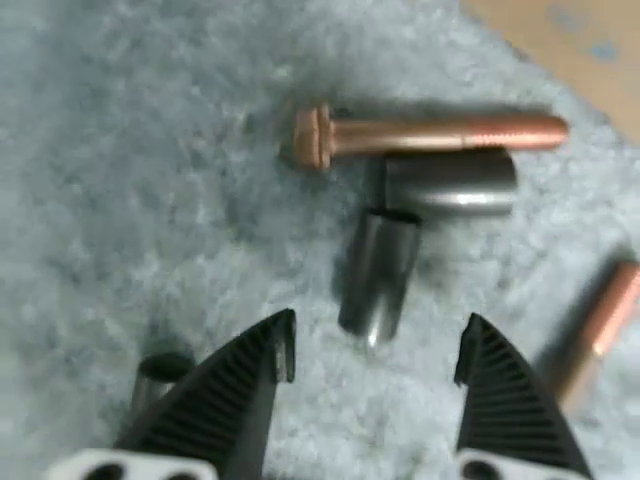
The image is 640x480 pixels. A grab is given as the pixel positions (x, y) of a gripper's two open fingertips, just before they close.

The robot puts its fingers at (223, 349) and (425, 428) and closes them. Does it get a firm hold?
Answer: No

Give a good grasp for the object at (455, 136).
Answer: [[269, 203], [532, 206]]

